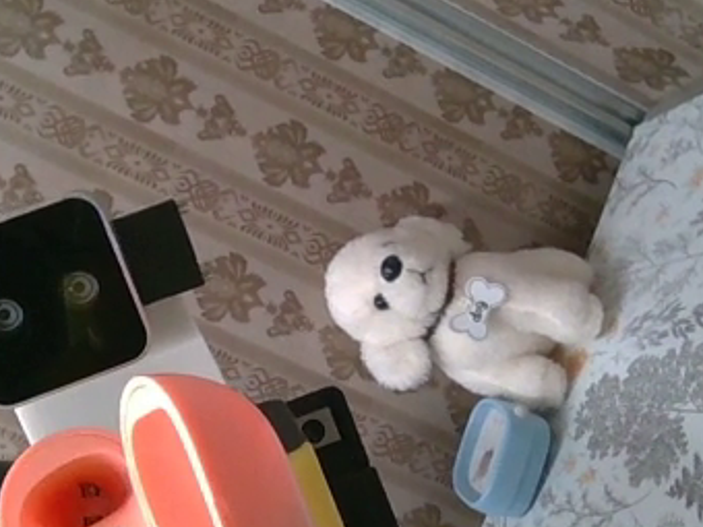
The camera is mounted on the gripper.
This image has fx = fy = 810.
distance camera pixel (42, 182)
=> That's 28.3 in.
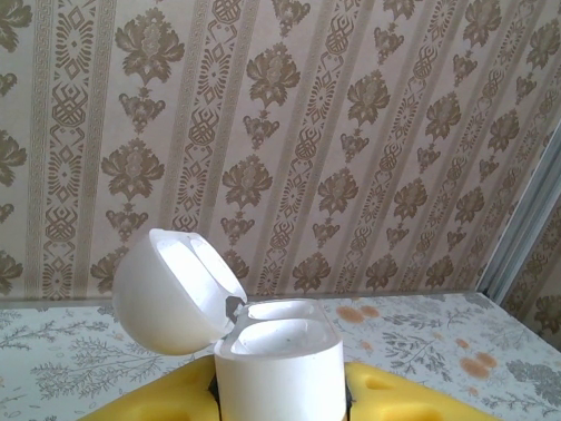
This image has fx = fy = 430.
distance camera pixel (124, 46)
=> That's 17.2 in.
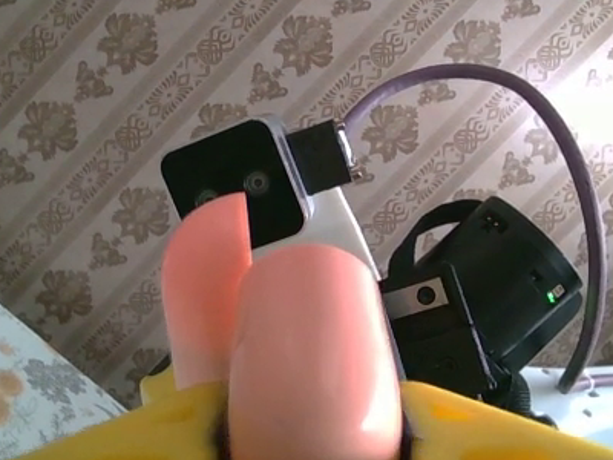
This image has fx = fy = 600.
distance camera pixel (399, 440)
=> That's 3.0 in.
